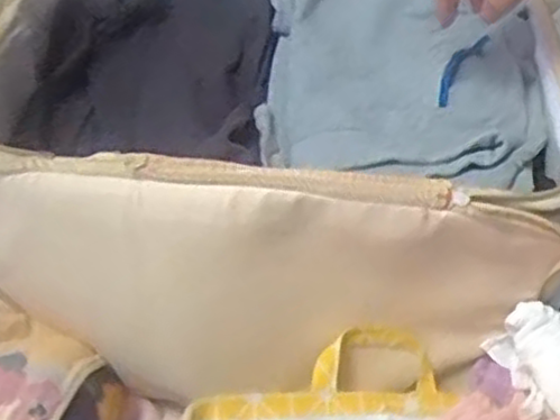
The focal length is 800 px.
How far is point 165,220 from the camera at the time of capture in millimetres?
536

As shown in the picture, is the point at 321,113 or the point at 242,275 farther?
the point at 321,113

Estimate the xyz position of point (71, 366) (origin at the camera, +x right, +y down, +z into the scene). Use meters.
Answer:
(-0.154, 0.119, 0.631)

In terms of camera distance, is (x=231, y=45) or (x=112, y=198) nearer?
(x=112, y=198)

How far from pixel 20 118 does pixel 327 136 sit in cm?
27.4

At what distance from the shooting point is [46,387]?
607 millimetres

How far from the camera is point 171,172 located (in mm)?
537

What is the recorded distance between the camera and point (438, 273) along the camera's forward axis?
0.58 meters

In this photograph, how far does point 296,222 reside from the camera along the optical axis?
539 mm

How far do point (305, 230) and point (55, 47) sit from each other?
1.127 ft

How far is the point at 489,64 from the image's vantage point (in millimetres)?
656

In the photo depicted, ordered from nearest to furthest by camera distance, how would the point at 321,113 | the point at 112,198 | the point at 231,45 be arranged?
the point at 112,198 → the point at 321,113 → the point at 231,45

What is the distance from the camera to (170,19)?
2.596ft

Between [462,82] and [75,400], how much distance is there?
38.6cm

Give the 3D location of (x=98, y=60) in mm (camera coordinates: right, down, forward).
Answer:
(-160, -135, 774)

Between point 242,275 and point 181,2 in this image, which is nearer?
point 242,275

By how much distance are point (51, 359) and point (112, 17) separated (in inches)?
12.94

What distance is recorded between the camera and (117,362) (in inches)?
26.38

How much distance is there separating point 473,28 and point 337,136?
0.590ft

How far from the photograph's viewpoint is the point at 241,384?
64.2cm

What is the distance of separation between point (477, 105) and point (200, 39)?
285 millimetres

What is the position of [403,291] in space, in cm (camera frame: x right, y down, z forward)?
(9.5, 6.2, 59.6)

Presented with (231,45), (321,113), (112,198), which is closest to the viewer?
(112,198)
